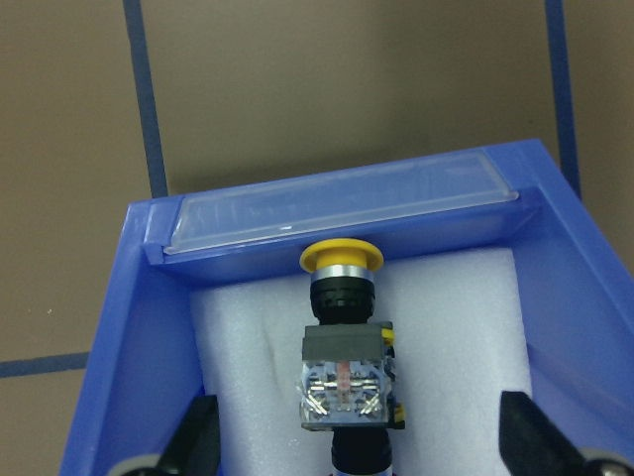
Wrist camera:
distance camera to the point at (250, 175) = 271 mm
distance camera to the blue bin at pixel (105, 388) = 165 mm
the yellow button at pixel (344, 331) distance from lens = 194 mm
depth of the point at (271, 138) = 269 mm
